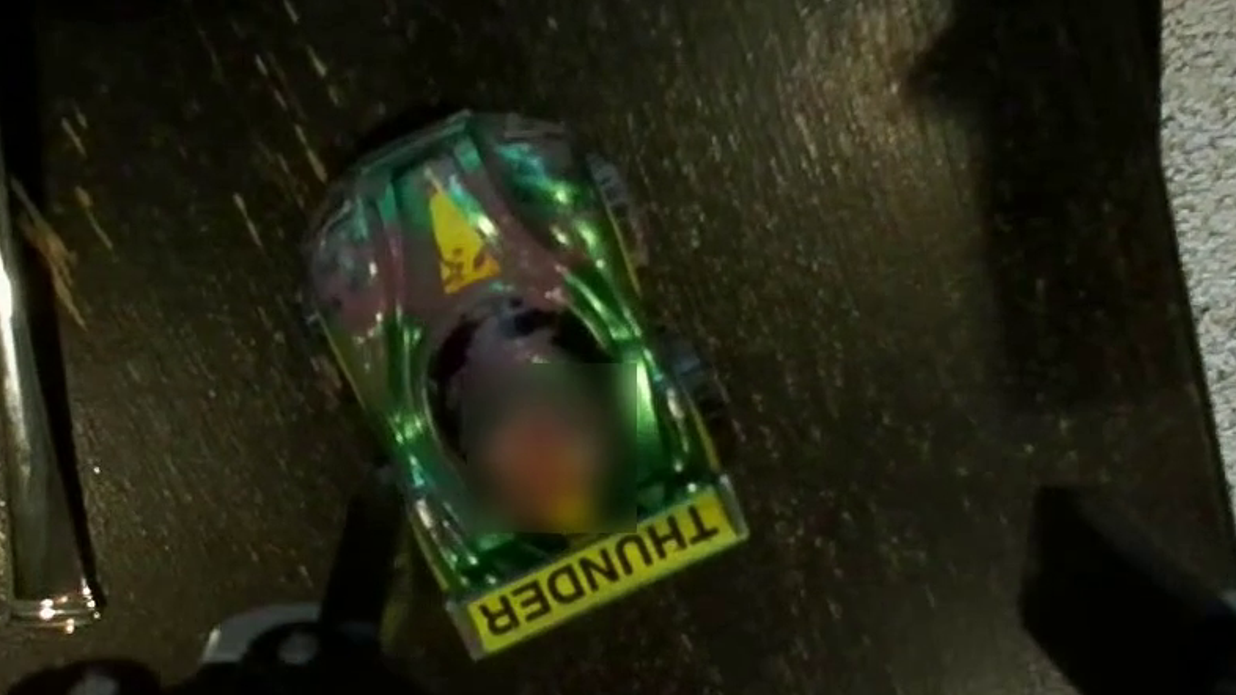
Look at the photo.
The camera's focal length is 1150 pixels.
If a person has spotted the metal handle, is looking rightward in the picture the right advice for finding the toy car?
yes
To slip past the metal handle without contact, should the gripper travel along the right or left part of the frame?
right
